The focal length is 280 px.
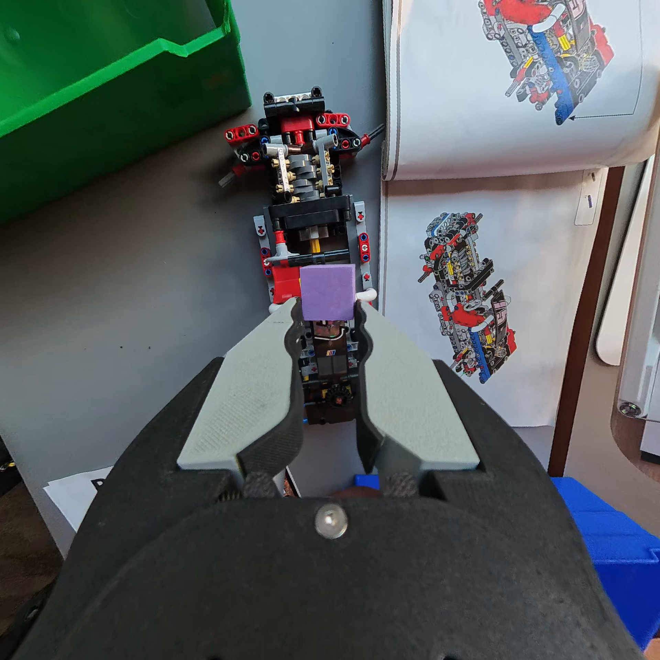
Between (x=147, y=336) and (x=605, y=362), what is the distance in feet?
1.49

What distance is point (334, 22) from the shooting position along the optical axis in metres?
0.20

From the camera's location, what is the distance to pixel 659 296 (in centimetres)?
18.8

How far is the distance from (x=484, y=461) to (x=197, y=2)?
30.9 centimetres

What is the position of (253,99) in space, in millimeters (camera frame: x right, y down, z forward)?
(-58, -174, 209)

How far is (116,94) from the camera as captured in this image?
5.10 inches

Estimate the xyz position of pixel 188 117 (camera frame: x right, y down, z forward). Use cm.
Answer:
(-9.3, -13.9, 18.1)

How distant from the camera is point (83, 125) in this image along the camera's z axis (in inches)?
5.52

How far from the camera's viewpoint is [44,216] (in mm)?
222

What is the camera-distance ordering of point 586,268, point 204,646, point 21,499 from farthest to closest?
1. point 21,499
2. point 586,268
3. point 204,646

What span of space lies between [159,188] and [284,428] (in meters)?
0.24

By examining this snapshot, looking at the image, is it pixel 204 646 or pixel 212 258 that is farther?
pixel 212 258

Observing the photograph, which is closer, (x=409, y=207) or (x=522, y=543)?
(x=522, y=543)

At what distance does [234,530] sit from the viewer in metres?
0.05

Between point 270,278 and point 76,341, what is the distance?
0.19 m

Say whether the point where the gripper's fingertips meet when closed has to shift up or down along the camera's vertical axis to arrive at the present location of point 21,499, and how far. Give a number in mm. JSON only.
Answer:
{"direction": "down", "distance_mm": 703}

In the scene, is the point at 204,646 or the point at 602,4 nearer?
the point at 204,646

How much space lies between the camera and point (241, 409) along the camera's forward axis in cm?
7.6

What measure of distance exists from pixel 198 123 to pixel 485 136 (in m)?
0.20

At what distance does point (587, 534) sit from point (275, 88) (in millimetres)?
461

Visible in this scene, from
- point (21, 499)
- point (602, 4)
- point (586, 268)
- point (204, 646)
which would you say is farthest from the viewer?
point (21, 499)

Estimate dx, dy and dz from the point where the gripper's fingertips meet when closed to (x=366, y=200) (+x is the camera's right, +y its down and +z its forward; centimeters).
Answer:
(3.1, -9.4, 7.9)

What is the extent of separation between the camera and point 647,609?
26.3cm

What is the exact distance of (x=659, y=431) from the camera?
21.6cm

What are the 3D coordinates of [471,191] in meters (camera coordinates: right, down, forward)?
(0.118, -0.115, 0.230)

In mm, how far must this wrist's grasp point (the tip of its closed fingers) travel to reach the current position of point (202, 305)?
151

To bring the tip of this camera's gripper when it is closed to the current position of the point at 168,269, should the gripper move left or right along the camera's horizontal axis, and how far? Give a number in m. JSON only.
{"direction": "left", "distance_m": 0.139}
